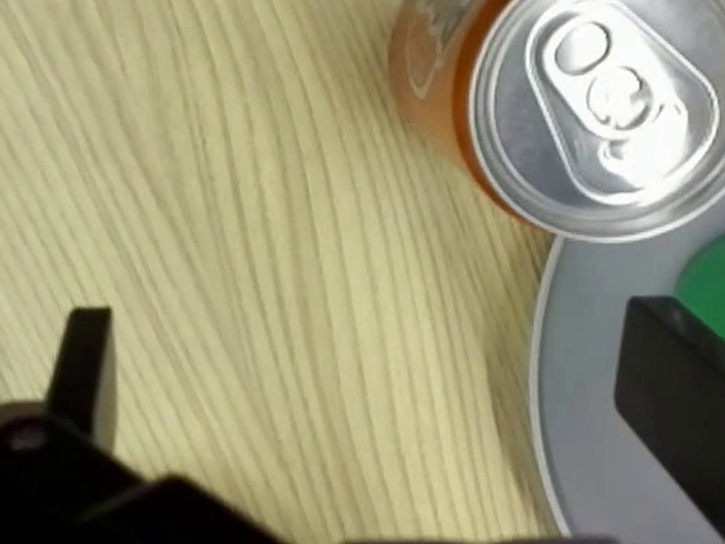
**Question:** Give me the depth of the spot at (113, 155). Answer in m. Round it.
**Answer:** 0.28 m

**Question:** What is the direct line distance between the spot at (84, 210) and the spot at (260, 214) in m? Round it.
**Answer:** 0.05 m

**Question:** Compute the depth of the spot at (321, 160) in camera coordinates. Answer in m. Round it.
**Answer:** 0.28 m

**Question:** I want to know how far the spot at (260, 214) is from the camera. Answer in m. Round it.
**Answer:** 0.29 m

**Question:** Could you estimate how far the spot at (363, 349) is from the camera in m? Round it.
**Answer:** 0.30 m

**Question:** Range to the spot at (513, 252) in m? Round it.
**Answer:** 0.30 m

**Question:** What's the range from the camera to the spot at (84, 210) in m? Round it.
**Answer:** 0.28 m

